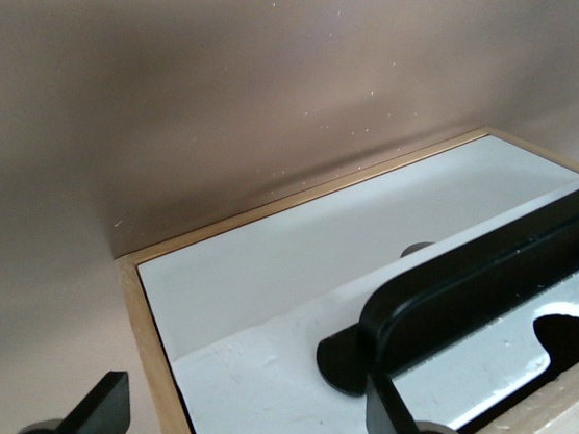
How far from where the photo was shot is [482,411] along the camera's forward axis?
18.2 centimetres

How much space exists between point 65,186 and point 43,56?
71 mm

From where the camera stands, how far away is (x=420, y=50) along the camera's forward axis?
307mm

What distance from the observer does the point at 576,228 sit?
23.1cm

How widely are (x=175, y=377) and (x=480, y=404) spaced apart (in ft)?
0.483

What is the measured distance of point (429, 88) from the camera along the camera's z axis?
33.2 centimetres

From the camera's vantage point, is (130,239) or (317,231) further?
(317,231)

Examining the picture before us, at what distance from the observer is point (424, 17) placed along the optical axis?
29.3 cm

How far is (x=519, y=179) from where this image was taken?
327 millimetres

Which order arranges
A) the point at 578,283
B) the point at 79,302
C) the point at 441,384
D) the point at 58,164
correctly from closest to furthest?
the point at 441,384 → the point at 58,164 → the point at 578,283 → the point at 79,302

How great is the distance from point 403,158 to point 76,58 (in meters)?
0.260

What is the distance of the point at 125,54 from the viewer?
0.211 metres

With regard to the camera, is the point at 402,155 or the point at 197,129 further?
the point at 402,155

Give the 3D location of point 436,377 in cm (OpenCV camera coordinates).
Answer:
(7.2, 7.9, 19.7)

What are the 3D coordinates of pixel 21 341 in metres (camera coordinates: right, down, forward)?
(-0.184, 0.086, 0.266)

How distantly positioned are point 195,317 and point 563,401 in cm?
18.3

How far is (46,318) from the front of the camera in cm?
26.6

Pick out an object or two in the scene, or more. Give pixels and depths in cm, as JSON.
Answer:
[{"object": "panel", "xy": [272, 390], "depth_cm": 19.3}, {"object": "handle", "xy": [480, 278], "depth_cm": 20.3}]
